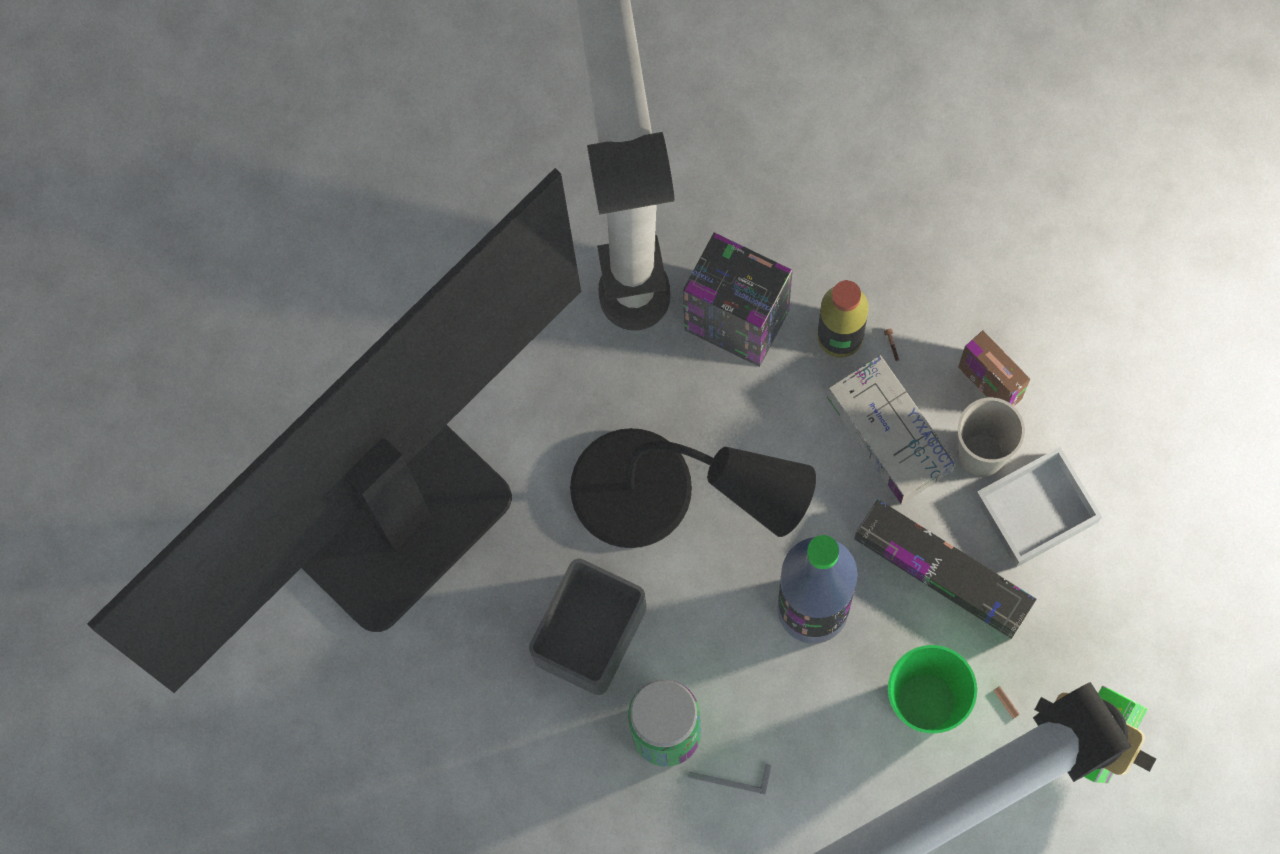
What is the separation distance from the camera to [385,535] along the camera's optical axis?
280.4 centimetres

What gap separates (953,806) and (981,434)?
2.287 ft

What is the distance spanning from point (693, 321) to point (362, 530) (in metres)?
0.42

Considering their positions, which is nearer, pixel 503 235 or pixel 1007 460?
pixel 503 235

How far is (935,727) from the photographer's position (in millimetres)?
2817

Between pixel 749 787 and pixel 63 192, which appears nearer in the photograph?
pixel 749 787

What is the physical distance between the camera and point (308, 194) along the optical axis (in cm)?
299.1

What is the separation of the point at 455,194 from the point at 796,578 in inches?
25.22

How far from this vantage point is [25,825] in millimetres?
2824

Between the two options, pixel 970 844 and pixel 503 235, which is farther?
pixel 970 844

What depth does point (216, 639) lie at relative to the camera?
8.828 feet

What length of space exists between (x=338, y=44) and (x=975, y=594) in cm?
94.8

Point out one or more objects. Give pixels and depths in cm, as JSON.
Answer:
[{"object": "monitor", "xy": [363, 464], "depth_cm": 262.2}]

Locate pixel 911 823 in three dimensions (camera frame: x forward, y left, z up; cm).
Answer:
(226.5, -22.9, -33.5)

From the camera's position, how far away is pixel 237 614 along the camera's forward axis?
268.4cm

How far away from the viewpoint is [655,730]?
268.1cm

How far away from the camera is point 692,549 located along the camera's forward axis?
287.7 cm

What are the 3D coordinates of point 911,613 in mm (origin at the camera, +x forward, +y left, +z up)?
(2852, -289, -198)
